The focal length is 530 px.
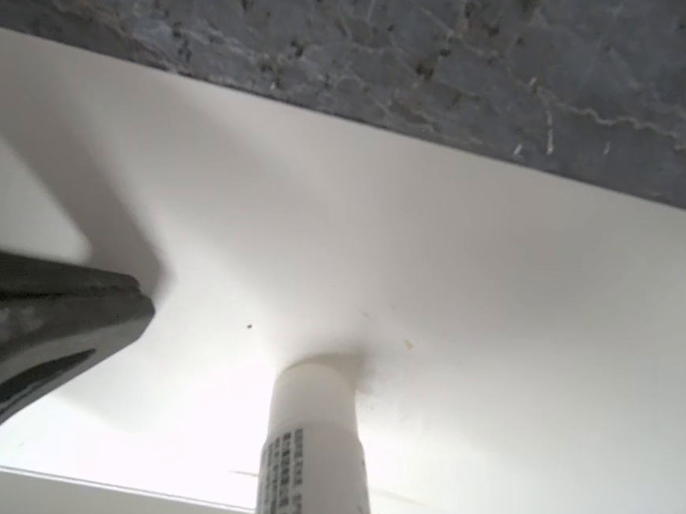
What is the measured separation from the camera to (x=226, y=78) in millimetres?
123

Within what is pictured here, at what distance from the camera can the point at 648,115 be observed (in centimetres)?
13.3

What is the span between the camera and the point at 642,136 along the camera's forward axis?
0.439 ft

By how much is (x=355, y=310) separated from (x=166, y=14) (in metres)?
0.08

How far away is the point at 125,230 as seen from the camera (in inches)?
5.12

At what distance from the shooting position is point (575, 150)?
0.438 feet

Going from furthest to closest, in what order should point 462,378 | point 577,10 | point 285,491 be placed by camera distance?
point 462,378 → point 577,10 → point 285,491

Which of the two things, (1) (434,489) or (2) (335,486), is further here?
(1) (434,489)

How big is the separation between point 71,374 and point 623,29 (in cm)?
14.4

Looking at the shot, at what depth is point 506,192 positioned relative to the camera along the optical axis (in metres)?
0.13

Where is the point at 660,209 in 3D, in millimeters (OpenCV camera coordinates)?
(78, -10, 139)

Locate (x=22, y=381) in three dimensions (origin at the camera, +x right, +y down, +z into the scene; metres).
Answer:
(-0.068, 0.025, 0.108)

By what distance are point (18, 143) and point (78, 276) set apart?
0.117 ft

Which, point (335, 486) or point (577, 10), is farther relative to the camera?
point (577, 10)

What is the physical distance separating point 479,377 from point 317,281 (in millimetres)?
53

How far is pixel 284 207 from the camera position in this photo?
0.13m

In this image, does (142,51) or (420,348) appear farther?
(420,348)

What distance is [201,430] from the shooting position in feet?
0.48

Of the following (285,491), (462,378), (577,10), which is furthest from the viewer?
(462,378)

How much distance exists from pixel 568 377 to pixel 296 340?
0.253 feet

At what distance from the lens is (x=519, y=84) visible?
12.9 cm

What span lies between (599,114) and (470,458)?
93 mm

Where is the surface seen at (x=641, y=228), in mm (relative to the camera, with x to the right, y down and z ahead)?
(75, -6, 140)
